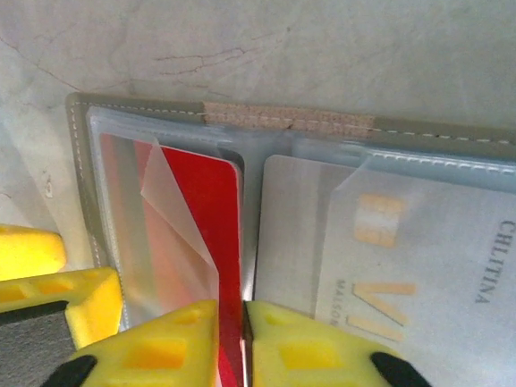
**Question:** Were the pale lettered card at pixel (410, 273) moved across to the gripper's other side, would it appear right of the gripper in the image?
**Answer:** No

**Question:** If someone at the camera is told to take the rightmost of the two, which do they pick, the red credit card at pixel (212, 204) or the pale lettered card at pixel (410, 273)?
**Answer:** The pale lettered card

